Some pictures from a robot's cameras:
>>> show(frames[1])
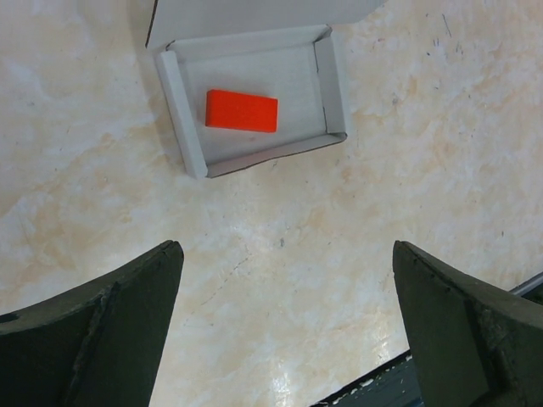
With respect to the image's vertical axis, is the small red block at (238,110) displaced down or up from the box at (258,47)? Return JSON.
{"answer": "down"}

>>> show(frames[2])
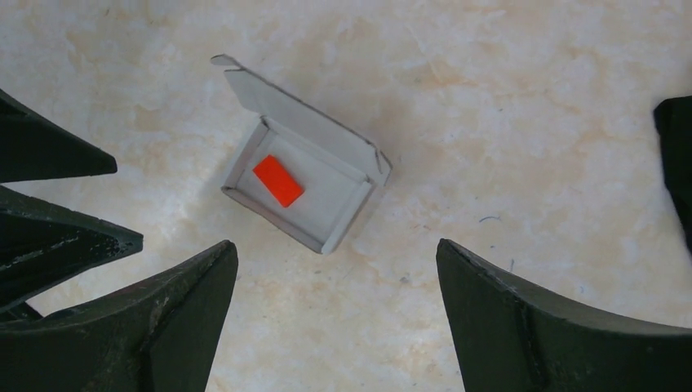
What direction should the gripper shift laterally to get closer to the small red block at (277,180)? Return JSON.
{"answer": "left"}

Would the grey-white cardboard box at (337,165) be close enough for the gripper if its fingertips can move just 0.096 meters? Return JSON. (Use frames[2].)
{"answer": false}

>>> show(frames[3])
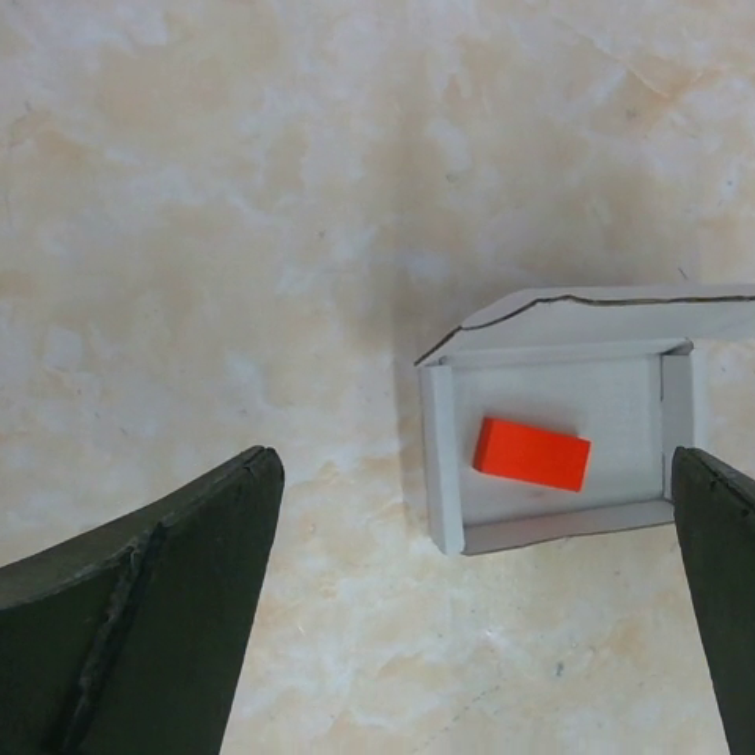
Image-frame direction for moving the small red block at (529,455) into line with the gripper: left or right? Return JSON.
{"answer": "left"}

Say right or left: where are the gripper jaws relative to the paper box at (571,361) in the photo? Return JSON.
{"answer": "left"}

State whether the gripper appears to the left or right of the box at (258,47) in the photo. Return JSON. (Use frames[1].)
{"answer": "right"}

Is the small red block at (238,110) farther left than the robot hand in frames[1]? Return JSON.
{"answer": true}

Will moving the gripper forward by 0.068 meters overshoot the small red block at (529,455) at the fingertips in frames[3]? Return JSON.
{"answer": false}

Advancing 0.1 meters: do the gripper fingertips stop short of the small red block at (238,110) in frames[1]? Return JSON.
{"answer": true}

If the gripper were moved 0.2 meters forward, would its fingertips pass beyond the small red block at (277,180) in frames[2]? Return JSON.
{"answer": true}

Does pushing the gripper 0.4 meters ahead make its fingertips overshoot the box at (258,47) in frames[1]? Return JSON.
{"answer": true}

